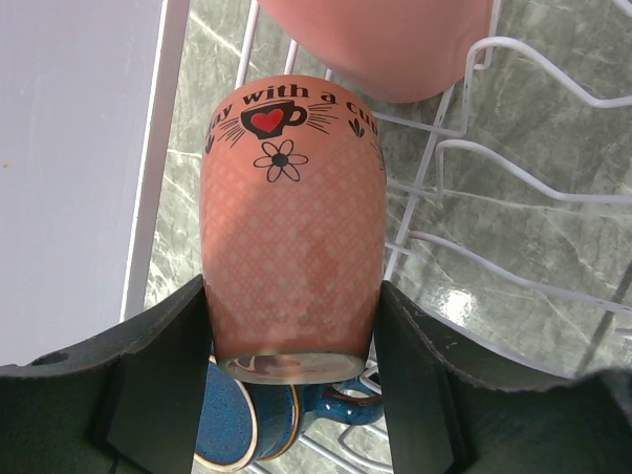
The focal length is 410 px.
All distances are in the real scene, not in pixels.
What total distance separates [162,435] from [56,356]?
29mm

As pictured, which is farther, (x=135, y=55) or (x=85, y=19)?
(x=135, y=55)

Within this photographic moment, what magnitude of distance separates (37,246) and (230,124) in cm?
19.9

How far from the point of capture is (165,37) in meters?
0.268

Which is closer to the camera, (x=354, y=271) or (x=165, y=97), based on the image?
(x=354, y=271)

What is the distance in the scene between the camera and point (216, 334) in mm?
119

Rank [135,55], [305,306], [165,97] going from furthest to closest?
[165,97], [135,55], [305,306]

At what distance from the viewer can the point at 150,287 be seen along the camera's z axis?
12.83 inches

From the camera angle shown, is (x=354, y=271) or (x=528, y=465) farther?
(x=354, y=271)

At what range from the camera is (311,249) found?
0.112m

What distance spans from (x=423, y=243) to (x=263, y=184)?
133 millimetres

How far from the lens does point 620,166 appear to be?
181 millimetres

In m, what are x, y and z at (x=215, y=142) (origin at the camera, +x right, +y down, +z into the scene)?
(-0.031, -0.029, 0.127)

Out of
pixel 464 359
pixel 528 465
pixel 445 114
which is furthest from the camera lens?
pixel 445 114

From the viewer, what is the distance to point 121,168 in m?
0.282

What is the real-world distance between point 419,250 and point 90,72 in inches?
8.53

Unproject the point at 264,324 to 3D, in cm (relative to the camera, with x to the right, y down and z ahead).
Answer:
(-1.4, 2.3, 10.8)

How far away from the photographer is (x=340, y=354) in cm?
11.1

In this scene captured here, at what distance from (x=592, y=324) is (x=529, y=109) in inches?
4.20

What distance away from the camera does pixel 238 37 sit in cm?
25.8

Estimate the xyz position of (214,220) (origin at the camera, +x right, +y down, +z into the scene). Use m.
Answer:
(-0.030, -0.005, 0.121)

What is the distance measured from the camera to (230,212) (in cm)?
11.7
